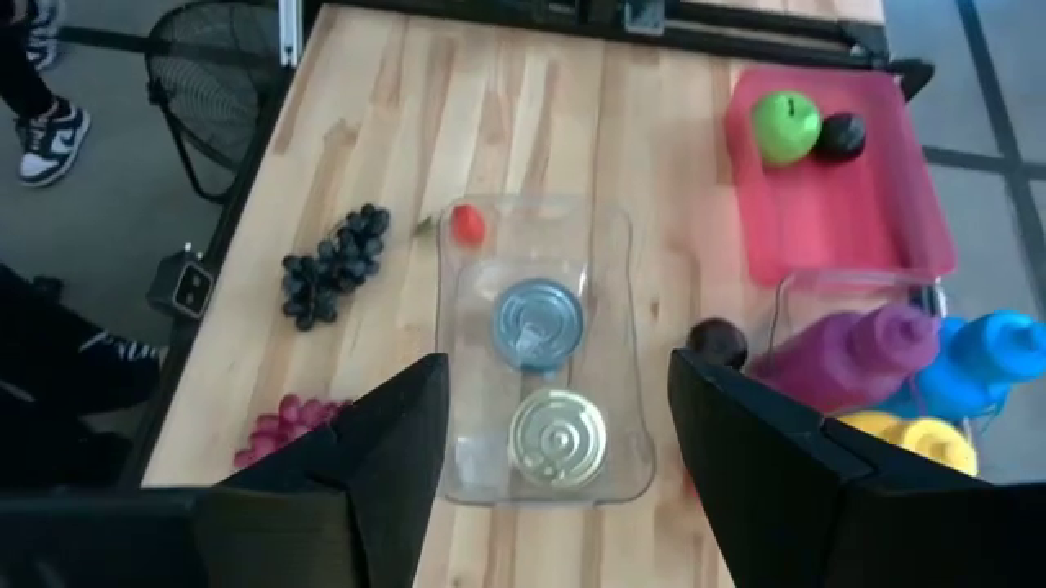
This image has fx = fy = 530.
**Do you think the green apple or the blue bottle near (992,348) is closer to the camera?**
the blue bottle

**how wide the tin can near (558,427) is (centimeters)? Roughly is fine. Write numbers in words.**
eight centimetres

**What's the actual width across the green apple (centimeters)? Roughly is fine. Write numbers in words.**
seven centimetres

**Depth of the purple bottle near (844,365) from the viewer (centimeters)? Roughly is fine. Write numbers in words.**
thirty-nine centimetres

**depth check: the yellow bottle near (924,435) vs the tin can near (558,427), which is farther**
the tin can

